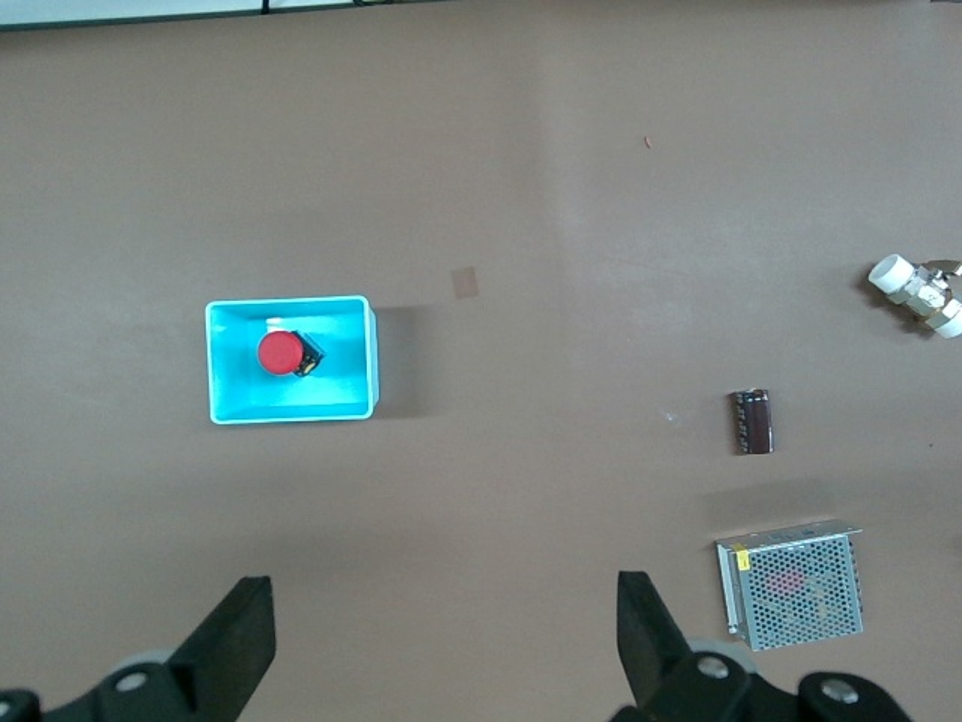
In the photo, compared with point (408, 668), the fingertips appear higher.
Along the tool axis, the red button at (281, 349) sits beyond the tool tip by 34 cm.
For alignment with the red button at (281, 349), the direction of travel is left.
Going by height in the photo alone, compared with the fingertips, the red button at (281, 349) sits higher.
